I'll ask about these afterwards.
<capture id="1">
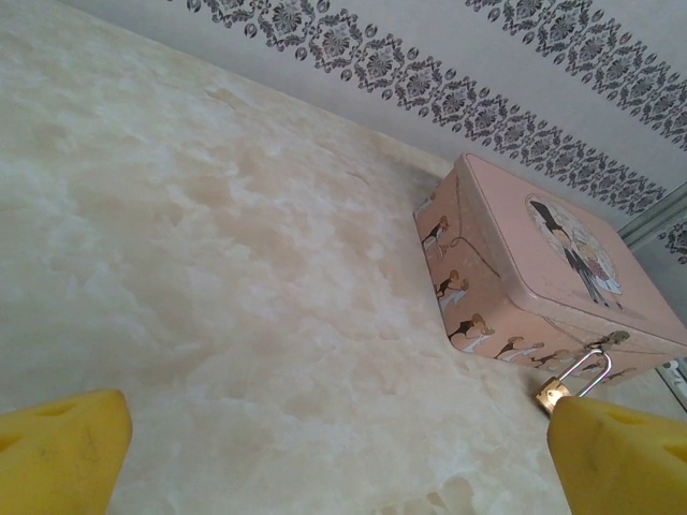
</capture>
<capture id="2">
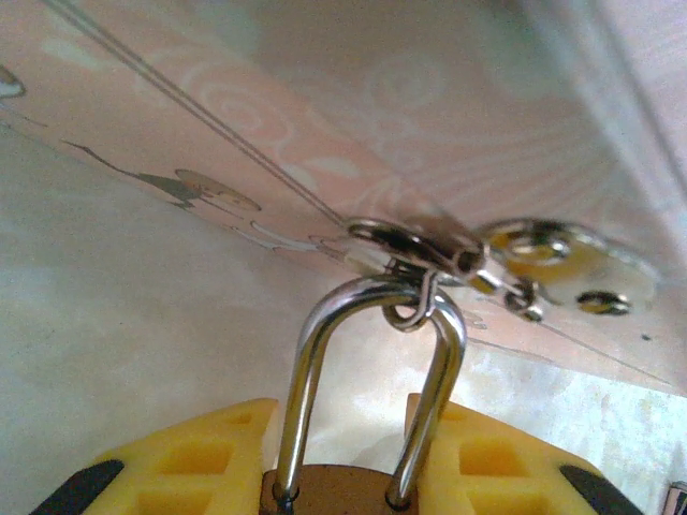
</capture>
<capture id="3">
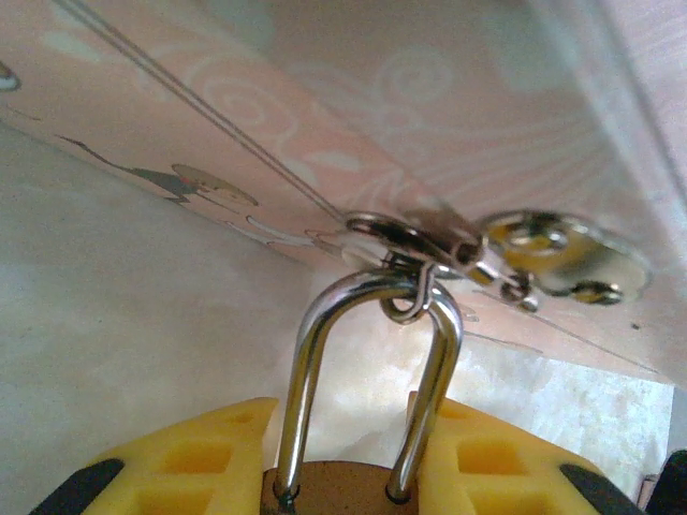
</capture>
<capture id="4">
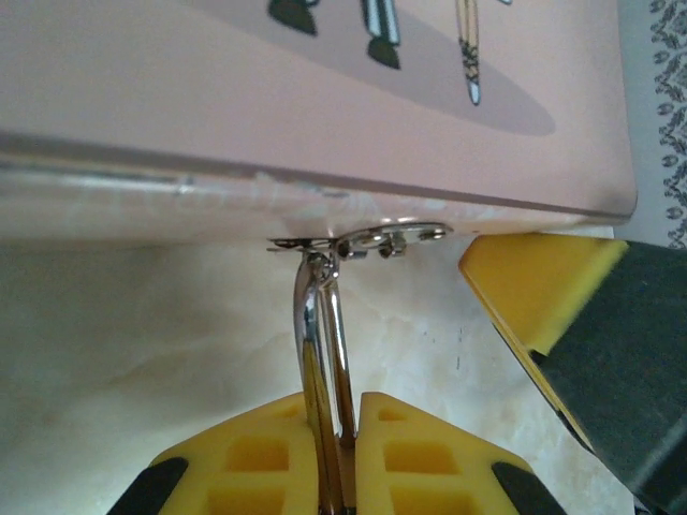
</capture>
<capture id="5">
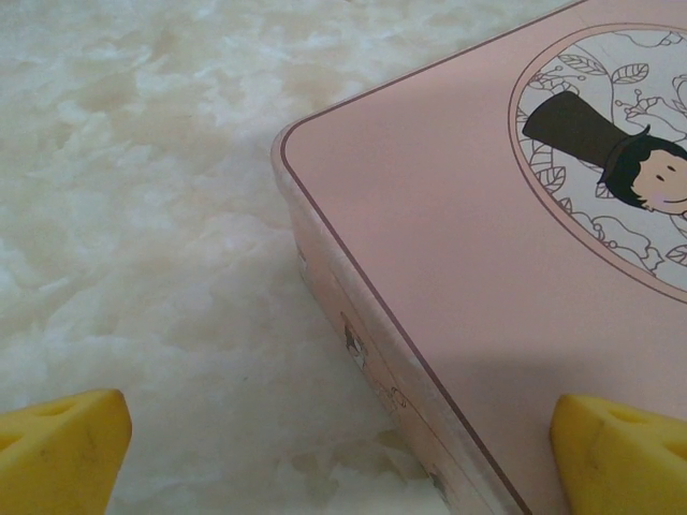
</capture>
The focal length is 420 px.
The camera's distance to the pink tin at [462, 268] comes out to 12 cm.
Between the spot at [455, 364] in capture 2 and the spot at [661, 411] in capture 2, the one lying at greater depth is the spot at [661, 411] in capture 2.
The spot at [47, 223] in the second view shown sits 8 cm from the camera.
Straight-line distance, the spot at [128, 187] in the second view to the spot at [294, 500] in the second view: 7 cm.
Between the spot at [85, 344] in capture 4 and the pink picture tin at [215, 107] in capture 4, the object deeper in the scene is the spot at [85, 344] in capture 4.
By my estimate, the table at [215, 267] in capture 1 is 29 cm from the camera.
